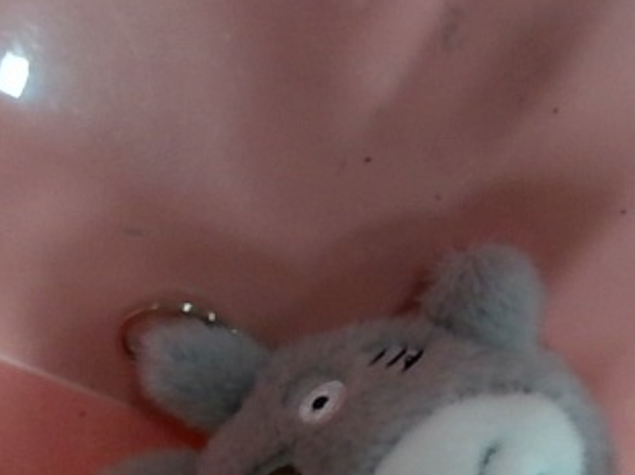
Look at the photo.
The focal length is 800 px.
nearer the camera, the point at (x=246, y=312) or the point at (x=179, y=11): point at (x=179, y=11)
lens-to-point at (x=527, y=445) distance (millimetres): 134
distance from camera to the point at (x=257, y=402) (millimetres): 156
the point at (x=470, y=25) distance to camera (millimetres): 136
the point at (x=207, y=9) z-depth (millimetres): 135
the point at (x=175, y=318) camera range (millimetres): 176
